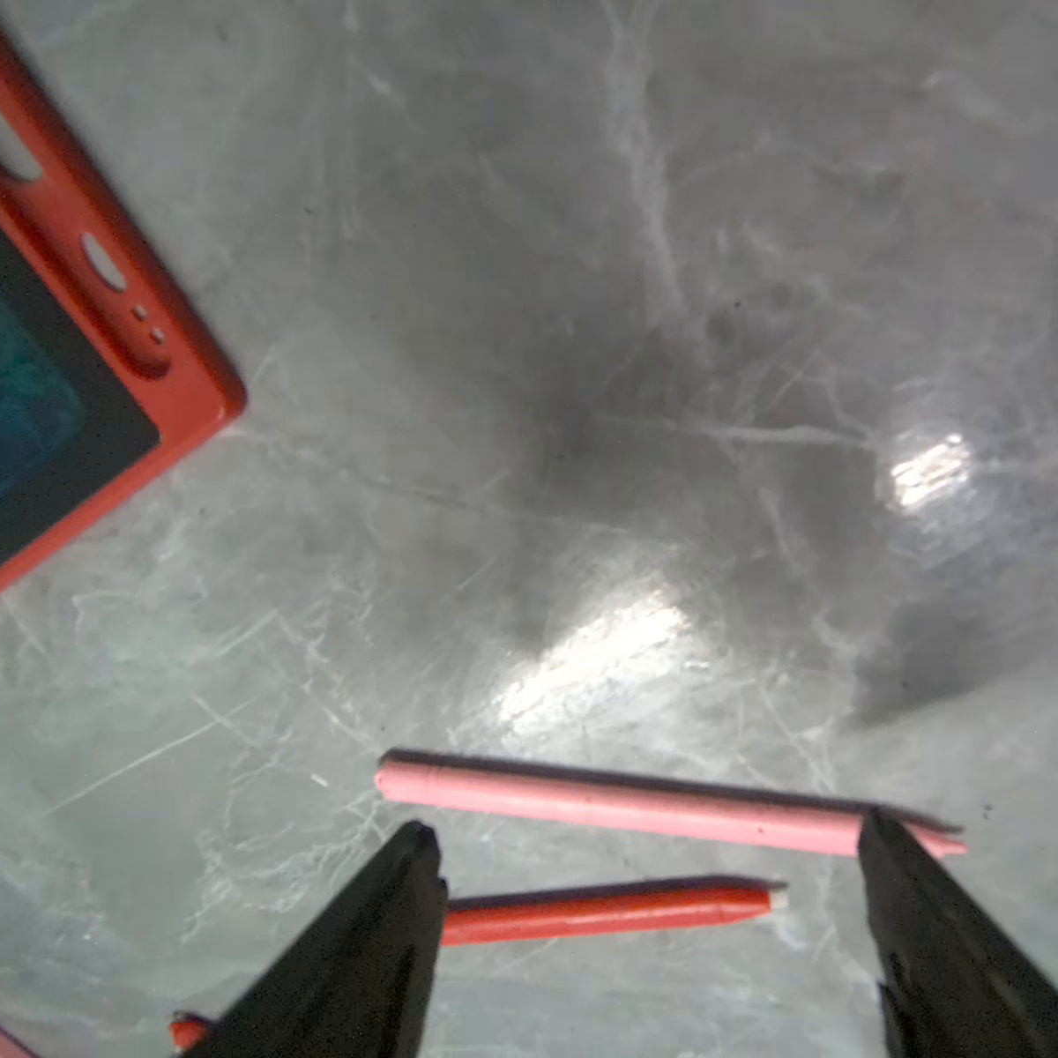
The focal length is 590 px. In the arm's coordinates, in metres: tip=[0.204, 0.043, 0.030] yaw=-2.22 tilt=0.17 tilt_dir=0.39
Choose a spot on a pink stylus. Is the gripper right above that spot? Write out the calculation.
Pink stylus: at (598, 802)
Spot straight below the gripper: (637, 742)
Offset right in the image ≈ -0.008 m
Offset up in the image ≈ -0.013 m
Image right, in the arm's axes = (cos(yaw), sin(yaw)) = (cos(-2.22), sin(-2.22)) = (-0.605, -0.797)
Image up, in the arm's axes = (-sin(yaw), cos(yaw)) = (0.797, -0.605)
Move = offset right · image right + offset up · image up = -0.008 · (-0.605, -0.797) + (-0.013) · (0.797, -0.605) = (-0.006, 0.014) m
Goal = tip + move = (0.204, 0.043) + (-0.006, 0.014) = (0.198, 0.057) m
Distance to move = √((-0.006)² + 0.014²) = 0.015 m
Lined up (within 0.02 m)? 0.015 < 0.02, so yes
